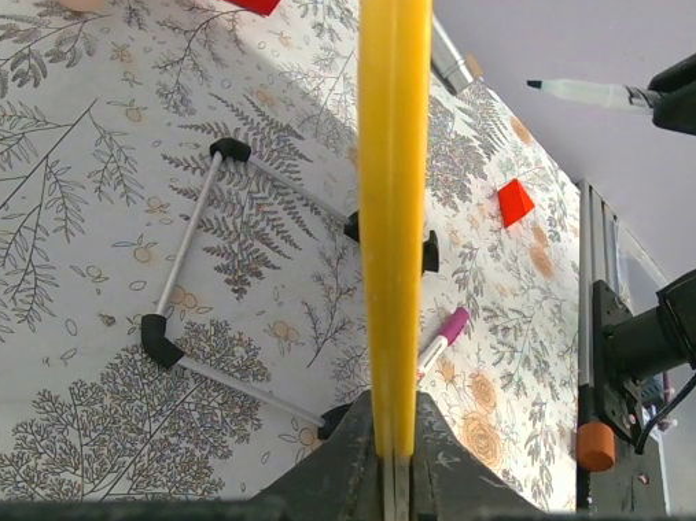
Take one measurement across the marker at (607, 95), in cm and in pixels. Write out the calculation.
Physical size ≈ 5.5 cm
Edge pixels: (529, 87), (658, 101)
Size in the image = √((658 - 529)² + (101 - 87)²) = 130 px
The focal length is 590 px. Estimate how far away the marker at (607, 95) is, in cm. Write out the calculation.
Depth = focal length × physical size / size in the image = 590 × 5.5 / 130 = 25.0 cm
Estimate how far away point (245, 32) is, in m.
0.416
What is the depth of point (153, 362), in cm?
26.1
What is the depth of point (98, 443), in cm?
23.1
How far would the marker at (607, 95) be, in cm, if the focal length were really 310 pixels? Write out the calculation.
Depth = focal length × physical size / size in the image = 310 × 5.5 / 130 = 13.1 cm
